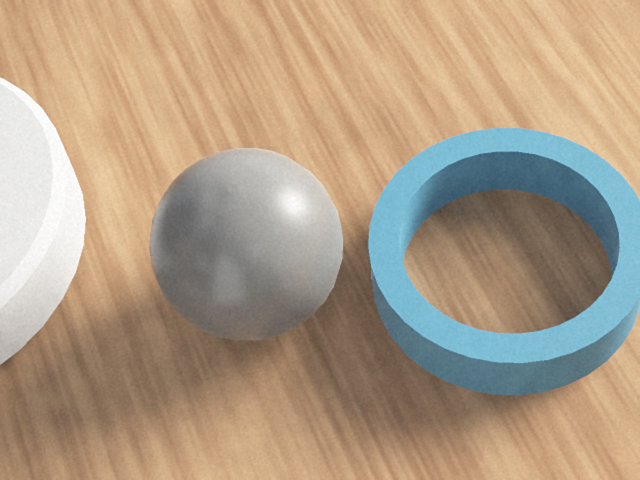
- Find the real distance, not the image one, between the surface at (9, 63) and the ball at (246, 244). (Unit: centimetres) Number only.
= 19.2
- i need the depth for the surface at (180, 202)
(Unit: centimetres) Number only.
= 39.5
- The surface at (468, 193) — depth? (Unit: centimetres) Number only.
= 46.1
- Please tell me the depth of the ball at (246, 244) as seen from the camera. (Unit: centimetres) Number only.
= 38.5
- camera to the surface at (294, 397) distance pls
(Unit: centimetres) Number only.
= 42.1
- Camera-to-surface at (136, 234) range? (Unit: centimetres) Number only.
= 46.5
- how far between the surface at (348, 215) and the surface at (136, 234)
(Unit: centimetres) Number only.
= 8.2
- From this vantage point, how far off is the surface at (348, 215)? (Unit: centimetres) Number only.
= 46.1
